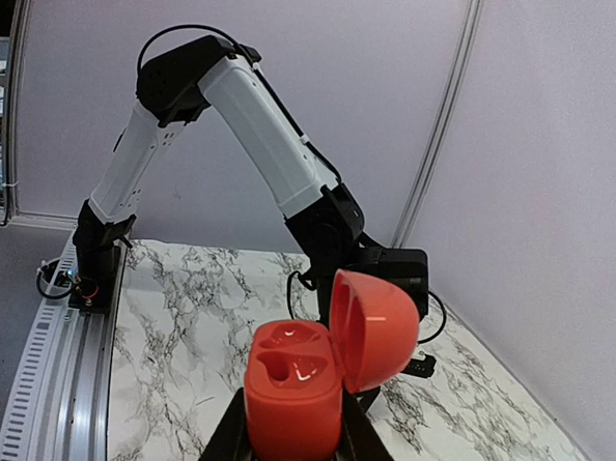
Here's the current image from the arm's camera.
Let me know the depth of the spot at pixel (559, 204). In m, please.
About 0.597 metres
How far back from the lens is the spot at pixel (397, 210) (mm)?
About 1016 millimetres
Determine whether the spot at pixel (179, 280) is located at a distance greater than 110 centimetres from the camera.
No
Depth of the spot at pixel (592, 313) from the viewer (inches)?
About 19.7 inches
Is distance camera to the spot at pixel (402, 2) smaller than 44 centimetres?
No
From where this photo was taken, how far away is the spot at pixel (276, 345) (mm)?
About 86 millimetres
